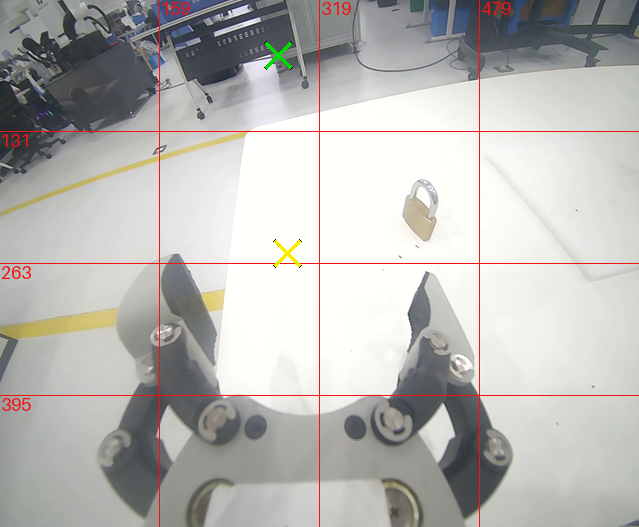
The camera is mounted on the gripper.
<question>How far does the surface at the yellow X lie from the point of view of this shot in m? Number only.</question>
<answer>0.30</answer>
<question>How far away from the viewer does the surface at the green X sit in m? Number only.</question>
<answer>2.51</answer>
